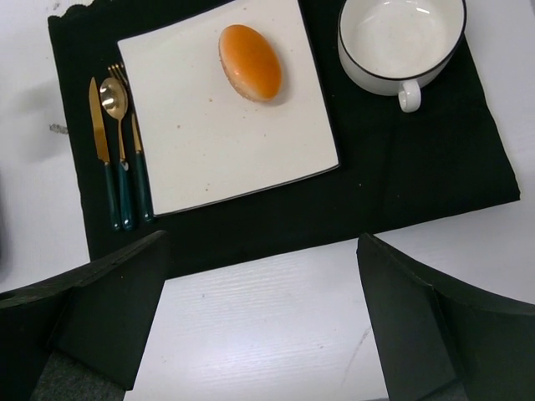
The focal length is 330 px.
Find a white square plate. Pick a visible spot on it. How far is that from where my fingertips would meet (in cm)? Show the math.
Where the fingertips would meet: pixel (262, 240), depth ~ 14.9 cm
White square plate: pixel (226, 141), depth ~ 36.0 cm
Forward = object depth - fingertip depth = 36.0 - 14.9 = 21.1 cm
Right of the fingertips ~ -4.8 cm
Down from the fingertips ~ -8.1 cm
Distance = sqrt(forward**2 + right**2 + down**2) = sqrt(21.1**2 + (-4.8)**2 + (-8.1)**2) = 23.1 cm
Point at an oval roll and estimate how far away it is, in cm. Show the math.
Pixel: (251, 62)
Edges: (232, 25), (269, 101)
Size in pixels = sqrt((269 - 232)**2 + (101 - 25)**2) = 85 px
True size ~ 8.2 cm
Depth = focal length * true size / size in pixels = 330 * 8.2 / 85 = 31.8 cm
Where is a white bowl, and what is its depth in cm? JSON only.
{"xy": [401, 37], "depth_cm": 31.9}
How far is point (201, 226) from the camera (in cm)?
36.6
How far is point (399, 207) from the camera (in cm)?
32.0
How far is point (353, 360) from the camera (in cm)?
33.4
